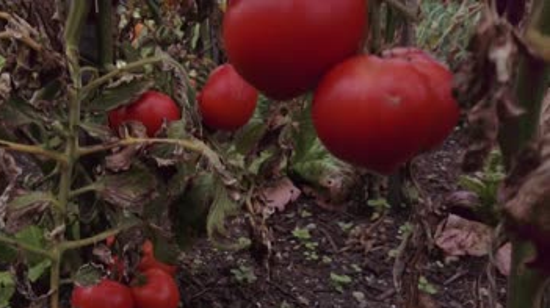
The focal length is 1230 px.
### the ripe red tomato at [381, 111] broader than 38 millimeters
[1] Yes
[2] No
1

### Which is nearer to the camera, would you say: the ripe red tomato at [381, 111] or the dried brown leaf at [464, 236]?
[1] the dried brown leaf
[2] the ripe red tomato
2

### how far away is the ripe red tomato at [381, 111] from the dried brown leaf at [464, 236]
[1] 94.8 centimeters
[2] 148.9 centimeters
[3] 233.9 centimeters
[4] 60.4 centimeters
1

